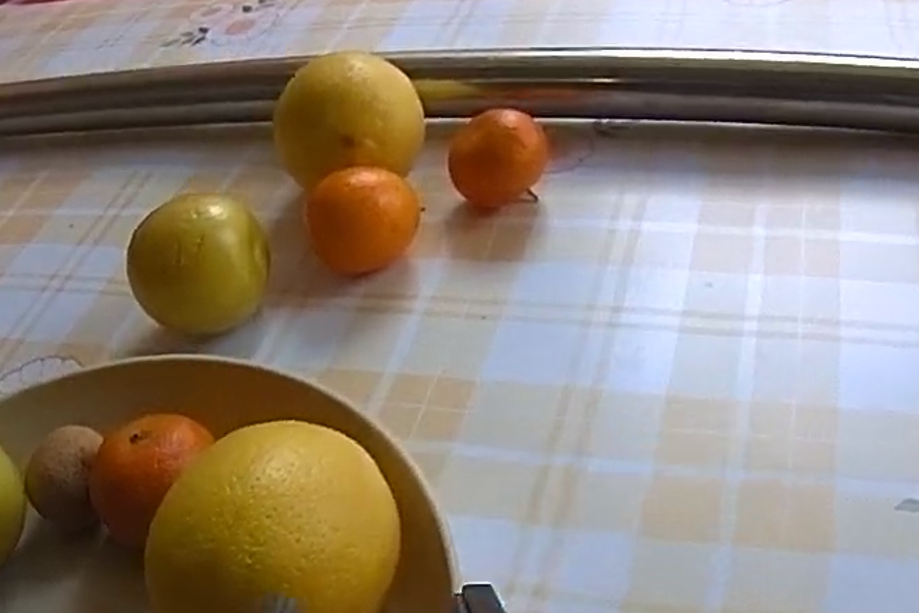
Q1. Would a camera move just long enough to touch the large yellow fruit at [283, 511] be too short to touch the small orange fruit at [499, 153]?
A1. yes

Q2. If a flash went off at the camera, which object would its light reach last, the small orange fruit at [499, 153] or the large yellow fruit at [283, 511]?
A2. the small orange fruit

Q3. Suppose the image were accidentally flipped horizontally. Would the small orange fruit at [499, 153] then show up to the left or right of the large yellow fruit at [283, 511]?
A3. left

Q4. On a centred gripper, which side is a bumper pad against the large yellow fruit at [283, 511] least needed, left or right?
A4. right

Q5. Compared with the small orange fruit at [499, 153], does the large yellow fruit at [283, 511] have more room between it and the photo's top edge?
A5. yes

